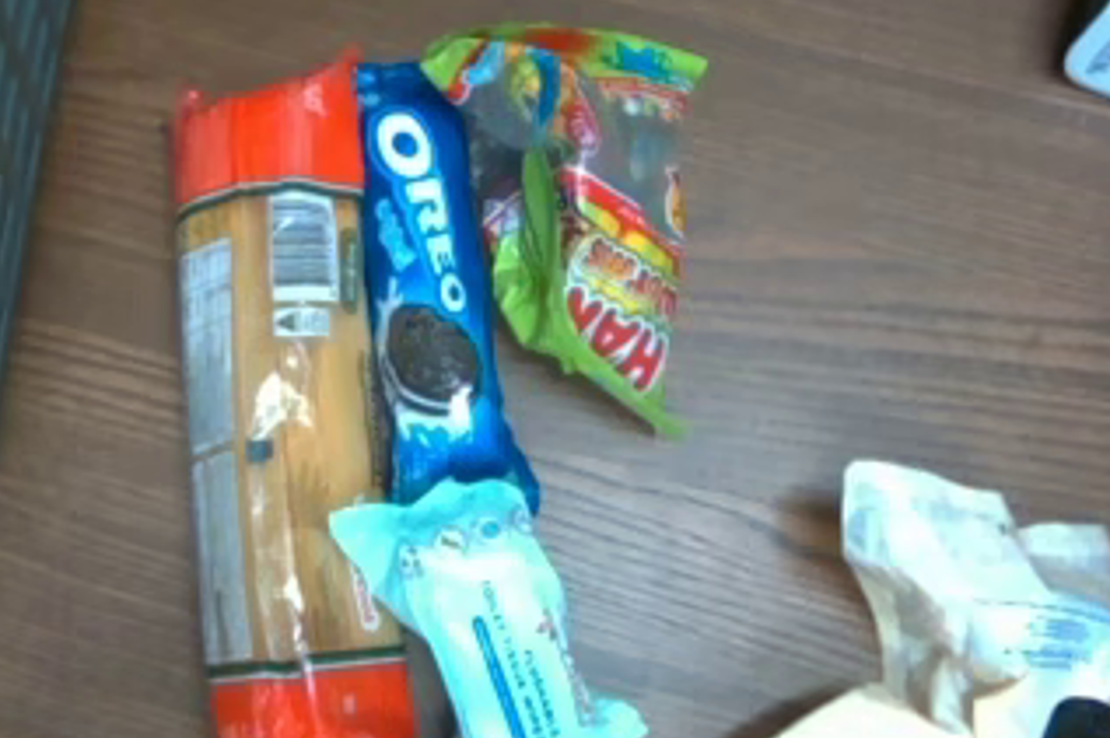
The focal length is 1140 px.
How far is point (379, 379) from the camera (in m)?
0.448
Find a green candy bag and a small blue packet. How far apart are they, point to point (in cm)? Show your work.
Green candy bag: at (572, 96), depth: about 43.3 cm
Small blue packet: at (425, 271), depth: about 44.8 cm
Difference across the image: about 8.6 cm
Depth difference = 44.8 - 43.3 = 1.5 cm
Distance = sqrt(difference across the image^2 + depth difference^2) = sqrt(8.6^2 + 1.5^2) = 8.7 cm
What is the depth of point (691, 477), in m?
0.465
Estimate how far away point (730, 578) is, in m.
0.455
